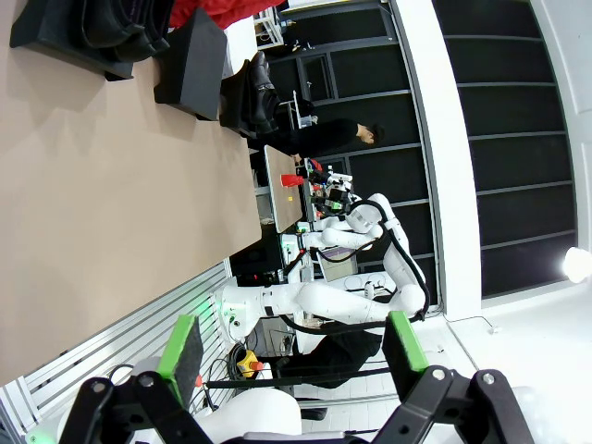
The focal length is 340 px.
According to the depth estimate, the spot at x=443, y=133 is 4.28 m from the camera.
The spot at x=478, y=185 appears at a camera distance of 4.26 m.
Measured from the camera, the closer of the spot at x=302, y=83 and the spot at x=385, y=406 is the spot at x=385, y=406.
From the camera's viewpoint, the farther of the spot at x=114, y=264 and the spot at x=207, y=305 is the spot at x=207, y=305.
